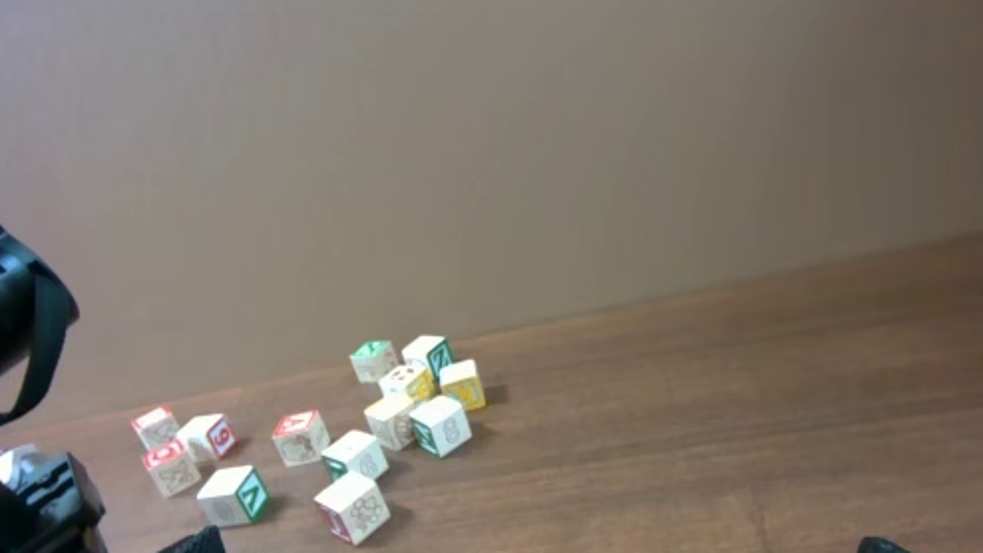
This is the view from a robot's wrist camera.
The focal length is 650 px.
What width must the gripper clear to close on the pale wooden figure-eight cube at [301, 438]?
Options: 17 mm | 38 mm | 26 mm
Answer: 38 mm
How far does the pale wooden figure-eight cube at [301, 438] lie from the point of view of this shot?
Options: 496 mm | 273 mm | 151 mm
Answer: 496 mm
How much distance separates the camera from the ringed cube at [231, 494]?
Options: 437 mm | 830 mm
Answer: 437 mm
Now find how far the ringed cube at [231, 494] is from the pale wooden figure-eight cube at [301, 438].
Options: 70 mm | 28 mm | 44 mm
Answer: 70 mm
